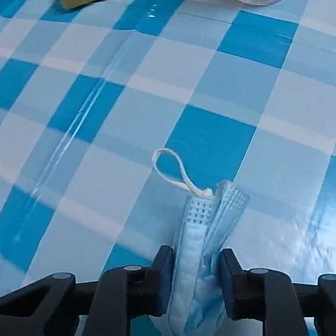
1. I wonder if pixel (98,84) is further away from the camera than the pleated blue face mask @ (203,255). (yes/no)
yes
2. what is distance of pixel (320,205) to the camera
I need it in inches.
approximately 7.7 inches
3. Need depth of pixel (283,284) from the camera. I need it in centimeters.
approximately 8.5 centimeters
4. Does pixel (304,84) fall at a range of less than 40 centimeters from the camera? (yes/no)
yes
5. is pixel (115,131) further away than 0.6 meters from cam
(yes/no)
no
